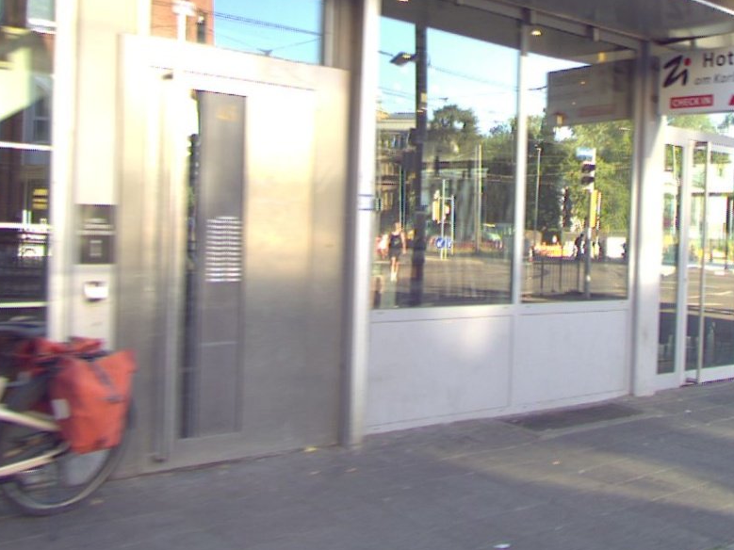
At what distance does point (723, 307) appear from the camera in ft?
33.2

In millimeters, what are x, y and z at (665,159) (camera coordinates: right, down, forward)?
(2583, -961, 8060)

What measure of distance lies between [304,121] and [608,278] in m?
3.67

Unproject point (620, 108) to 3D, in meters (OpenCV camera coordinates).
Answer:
(2.21, -1.40, 8.11)

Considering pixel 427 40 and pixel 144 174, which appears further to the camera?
pixel 427 40

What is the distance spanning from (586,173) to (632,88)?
2.63 ft

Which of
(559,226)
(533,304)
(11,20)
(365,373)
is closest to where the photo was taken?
(11,20)

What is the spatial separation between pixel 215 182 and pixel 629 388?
4388mm

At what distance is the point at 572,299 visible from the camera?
293 inches

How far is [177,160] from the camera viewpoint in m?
4.87

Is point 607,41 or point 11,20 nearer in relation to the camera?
point 11,20

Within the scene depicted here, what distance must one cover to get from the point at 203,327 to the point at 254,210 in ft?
2.35

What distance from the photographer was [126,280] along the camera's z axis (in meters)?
4.92

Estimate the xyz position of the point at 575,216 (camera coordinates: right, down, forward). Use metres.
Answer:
(1.83, -0.50, 8.19)

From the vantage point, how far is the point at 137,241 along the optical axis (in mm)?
4957

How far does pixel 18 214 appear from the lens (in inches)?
181

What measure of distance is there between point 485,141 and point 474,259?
36.8ft

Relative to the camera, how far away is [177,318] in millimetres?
5131

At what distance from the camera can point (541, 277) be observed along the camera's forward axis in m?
8.24

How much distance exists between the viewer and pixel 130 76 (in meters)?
4.86

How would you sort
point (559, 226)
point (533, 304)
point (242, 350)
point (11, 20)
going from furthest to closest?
1. point (559, 226)
2. point (533, 304)
3. point (242, 350)
4. point (11, 20)

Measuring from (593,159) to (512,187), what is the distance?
79 cm

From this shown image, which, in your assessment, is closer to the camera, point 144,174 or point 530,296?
point 144,174
